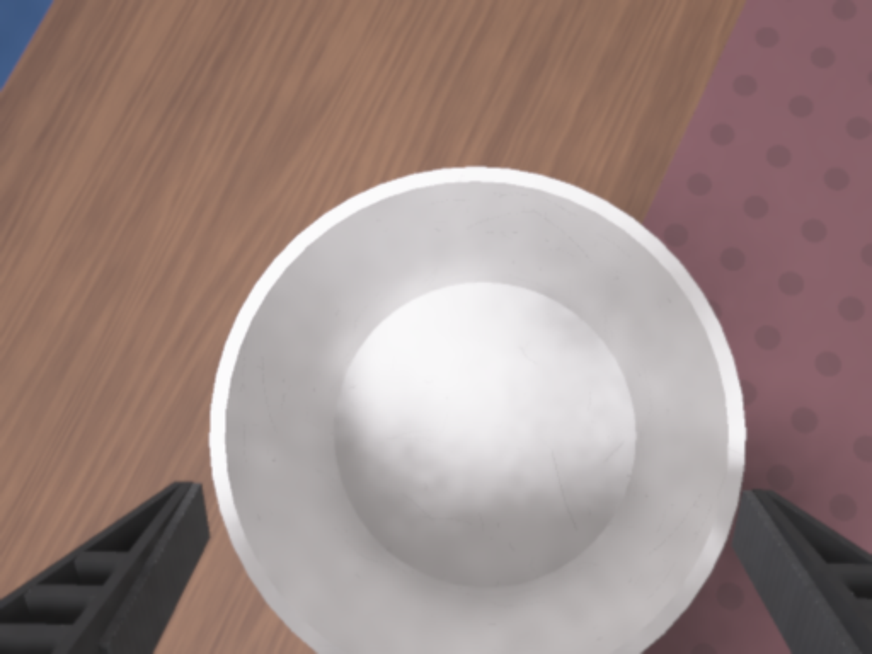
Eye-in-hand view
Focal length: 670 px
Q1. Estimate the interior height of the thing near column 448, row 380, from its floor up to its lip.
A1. 9.6 cm.

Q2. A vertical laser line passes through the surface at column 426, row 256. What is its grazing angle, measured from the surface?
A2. 1 degree.

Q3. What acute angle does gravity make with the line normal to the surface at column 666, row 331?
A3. 89 degrees.

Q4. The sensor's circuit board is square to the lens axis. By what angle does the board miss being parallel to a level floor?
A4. 12 degrees.

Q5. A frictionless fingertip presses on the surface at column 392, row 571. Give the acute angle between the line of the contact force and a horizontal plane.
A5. 2 degrees.

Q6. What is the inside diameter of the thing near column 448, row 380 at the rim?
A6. 11.6 cm.

